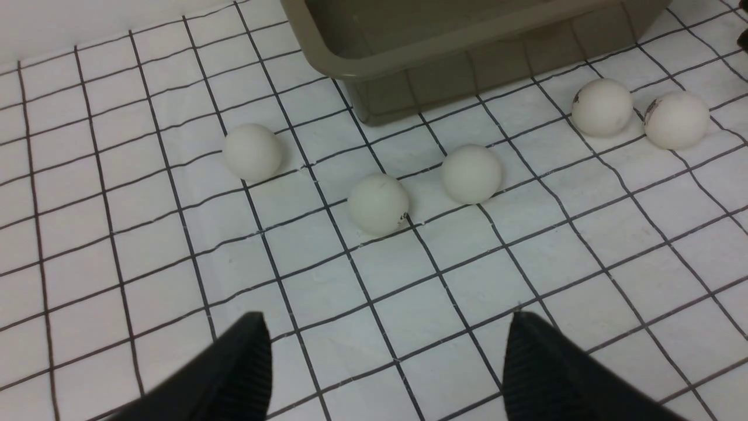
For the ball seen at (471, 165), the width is 4.0 centimetres.
